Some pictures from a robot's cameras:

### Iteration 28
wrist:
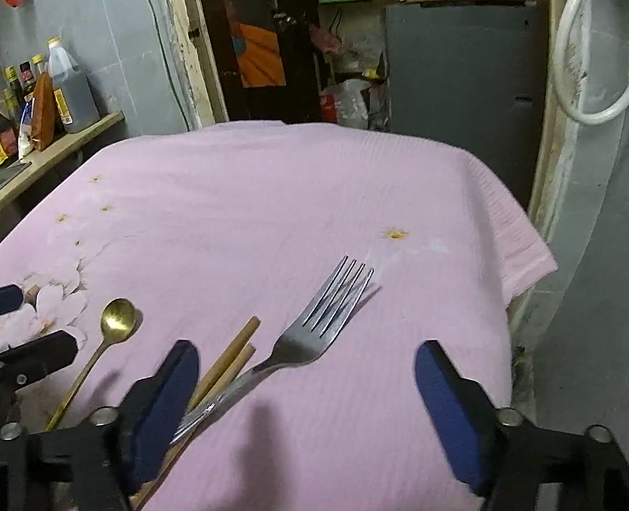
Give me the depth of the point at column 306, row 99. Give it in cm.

Around 137.6 cm

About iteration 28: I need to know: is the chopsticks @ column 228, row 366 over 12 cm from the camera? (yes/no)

Yes


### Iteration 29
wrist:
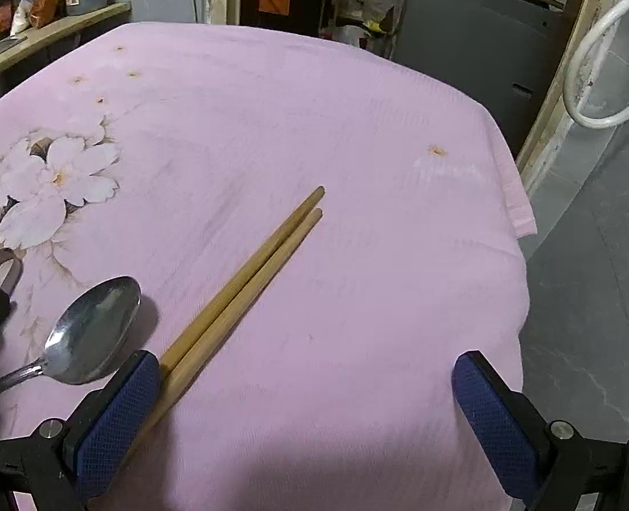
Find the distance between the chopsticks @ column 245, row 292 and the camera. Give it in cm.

Around 14.2 cm

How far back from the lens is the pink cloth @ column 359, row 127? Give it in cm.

Around 24.0 cm


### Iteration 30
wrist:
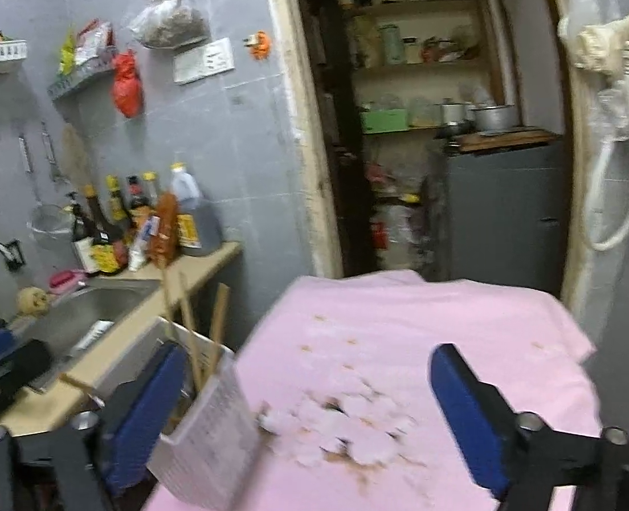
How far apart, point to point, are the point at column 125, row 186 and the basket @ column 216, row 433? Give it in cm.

Around 95.9 cm

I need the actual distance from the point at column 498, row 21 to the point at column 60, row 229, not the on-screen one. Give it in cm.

Around 219.1 cm

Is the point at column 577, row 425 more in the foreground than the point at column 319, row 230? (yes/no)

Yes

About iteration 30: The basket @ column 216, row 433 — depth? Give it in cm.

Around 26.4 cm

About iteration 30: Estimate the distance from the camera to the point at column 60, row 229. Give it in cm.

Around 87.3 cm

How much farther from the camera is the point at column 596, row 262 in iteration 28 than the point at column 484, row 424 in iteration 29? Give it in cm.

45.6 cm

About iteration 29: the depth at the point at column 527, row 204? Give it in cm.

Around 36.6 cm

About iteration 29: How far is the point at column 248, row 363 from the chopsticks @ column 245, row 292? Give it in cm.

Around 3.1 cm

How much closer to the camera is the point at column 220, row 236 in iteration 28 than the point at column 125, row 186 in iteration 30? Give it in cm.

73.6 cm

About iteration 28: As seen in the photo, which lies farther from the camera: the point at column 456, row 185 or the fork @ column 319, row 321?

The point at column 456, row 185

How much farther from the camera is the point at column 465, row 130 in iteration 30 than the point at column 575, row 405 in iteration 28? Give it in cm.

76.8 cm

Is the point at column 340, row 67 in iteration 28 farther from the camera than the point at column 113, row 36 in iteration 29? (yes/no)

Yes

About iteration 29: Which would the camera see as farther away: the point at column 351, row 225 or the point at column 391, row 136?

The point at column 391, row 136

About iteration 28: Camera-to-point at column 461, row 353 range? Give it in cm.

Around 15.2 cm

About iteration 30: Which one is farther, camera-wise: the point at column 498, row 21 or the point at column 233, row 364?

The point at column 498, row 21

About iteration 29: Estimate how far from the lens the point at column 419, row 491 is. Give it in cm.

Around 9.9 cm

